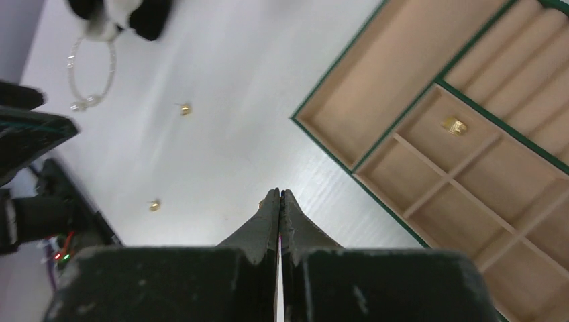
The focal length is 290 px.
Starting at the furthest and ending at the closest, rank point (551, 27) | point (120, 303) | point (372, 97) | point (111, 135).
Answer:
point (111, 135), point (372, 97), point (551, 27), point (120, 303)

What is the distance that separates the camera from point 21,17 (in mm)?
497

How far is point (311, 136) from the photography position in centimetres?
23.0

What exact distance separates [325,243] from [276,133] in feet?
0.655

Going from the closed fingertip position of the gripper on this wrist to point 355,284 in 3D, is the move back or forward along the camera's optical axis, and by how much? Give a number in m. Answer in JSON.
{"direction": "back", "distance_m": 0.118}

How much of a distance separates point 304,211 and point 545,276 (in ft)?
0.545

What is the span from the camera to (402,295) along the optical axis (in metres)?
0.031

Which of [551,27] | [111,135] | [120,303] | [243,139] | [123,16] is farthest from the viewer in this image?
[111,135]

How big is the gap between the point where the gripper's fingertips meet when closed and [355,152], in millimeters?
105

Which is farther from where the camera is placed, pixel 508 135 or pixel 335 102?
pixel 335 102

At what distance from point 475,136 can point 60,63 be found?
565 mm

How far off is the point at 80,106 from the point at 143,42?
0.152 m

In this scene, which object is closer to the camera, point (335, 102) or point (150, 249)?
point (150, 249)

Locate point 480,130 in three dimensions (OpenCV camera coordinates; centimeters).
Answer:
(13.1, -2.1, 19.1)

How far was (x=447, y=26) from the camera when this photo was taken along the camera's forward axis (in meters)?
0.202

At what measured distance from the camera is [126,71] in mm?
377

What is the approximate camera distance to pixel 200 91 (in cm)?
31.6

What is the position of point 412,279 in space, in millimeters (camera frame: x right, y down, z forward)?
(14, 13, 32)

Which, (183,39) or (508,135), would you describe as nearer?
(508,135)

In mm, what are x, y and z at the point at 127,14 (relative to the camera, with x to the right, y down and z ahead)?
(-174, -166, 323)

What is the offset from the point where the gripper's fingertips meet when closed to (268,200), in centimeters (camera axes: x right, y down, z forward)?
(-0.5, -0.1, -2.6)

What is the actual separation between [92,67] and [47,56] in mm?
135

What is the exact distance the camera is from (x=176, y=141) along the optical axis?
0.334 metres

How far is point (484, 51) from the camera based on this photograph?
17.9 centimetres

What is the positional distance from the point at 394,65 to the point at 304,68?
0.076 meters

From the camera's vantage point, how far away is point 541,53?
0.167 m

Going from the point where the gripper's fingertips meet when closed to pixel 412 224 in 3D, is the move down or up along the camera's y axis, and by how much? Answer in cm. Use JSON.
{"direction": "down", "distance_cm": 2.7}
